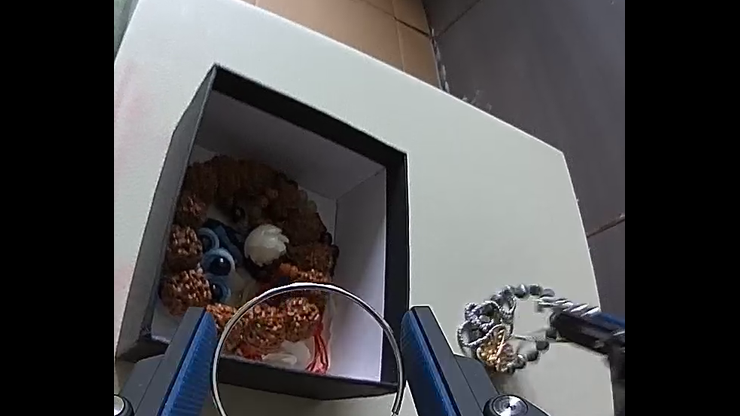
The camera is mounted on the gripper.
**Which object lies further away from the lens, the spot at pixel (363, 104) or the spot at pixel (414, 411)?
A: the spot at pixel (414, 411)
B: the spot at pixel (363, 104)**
B

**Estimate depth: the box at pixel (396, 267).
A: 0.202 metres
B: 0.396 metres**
A

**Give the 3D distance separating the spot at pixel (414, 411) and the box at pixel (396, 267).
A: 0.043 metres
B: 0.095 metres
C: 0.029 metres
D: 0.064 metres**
B

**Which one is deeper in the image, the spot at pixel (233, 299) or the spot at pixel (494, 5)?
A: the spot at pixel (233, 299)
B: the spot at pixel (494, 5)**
B

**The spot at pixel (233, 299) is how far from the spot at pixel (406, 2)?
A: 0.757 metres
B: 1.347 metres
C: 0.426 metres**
B

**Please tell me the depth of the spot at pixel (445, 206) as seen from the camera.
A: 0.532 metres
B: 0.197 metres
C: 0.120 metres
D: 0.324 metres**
D

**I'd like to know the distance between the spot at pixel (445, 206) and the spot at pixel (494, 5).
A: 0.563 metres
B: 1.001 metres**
B

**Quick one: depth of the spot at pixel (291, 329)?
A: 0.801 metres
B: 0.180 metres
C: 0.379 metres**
B

